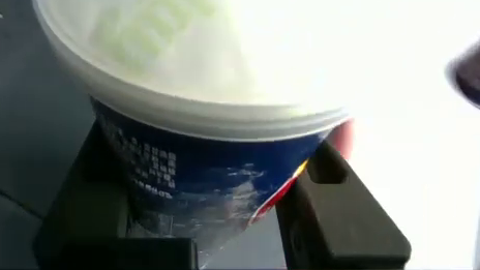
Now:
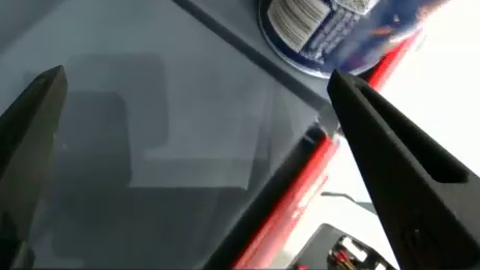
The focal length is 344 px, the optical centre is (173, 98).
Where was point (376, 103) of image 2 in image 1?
on the gripper
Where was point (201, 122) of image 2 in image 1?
out of view
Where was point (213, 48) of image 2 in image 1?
out of view
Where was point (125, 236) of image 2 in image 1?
out of view
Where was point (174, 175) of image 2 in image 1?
out of view
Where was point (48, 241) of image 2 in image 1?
out of view
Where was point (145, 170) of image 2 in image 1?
out of view
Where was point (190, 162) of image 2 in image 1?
out of view
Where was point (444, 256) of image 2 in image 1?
on the gripper
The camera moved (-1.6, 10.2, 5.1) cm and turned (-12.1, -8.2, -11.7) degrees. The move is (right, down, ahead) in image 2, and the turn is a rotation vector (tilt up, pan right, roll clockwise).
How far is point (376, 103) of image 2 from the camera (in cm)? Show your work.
Same point in image 1: it moves with the camera, so can't triangulate
Depth ≈ 10.7 cm
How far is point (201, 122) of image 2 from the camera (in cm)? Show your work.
Same point in image 1: out of view, so can't triangulate
Depth ≈ 15.9 cm
